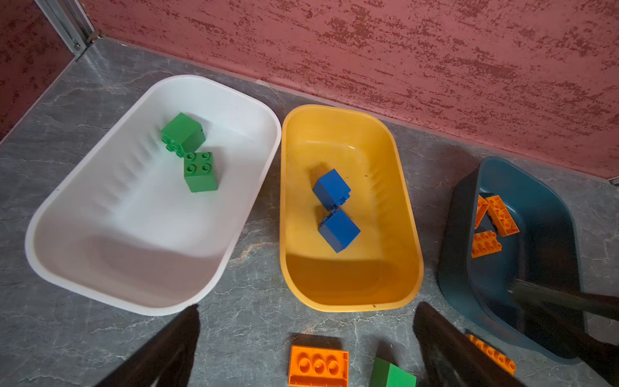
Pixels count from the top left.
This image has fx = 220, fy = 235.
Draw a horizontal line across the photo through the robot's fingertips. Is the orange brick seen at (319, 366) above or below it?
The orange brick seen at (319, 366) appears below the robot's fingertips in the photo.
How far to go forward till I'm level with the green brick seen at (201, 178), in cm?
Something like 18 centimetres.
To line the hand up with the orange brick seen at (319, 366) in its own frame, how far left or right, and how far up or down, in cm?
To line the gripper up with the orange brick seen at (319, 366) in its own frame, it should move 1 centimetre to the right and 17 centimetres down.
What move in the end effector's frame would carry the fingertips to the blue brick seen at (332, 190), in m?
In the end effector's own frame, reaching the blue brick seen at (332, 190) takes a move of 0.04 metres to the right, 0.04 metres down and 0.20 metres forward.
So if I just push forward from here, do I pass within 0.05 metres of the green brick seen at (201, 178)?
Nope
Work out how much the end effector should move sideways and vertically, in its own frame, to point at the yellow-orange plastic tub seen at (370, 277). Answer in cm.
Go 9 centimetres to the right and 14 centimetres down.
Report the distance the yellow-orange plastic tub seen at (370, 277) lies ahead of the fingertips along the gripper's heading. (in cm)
About 15 centimetres along the axis.
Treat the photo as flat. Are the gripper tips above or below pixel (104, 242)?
In the photo, the gripper tips are below pixel (104, 242).
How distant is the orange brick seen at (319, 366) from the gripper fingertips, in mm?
189 millimetres away.
